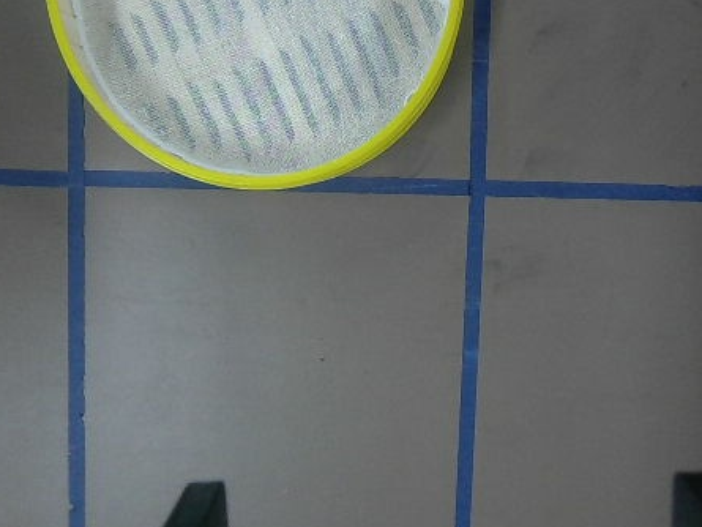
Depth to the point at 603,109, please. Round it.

about 17 inches

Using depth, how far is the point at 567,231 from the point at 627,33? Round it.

about 5 inches

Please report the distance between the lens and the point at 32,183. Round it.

about 18 inches

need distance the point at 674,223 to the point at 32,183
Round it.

about 16 inches

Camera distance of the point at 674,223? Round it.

about 17 inches

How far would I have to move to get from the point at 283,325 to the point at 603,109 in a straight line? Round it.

about 9 inches

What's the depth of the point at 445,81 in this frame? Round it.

about 17 inches

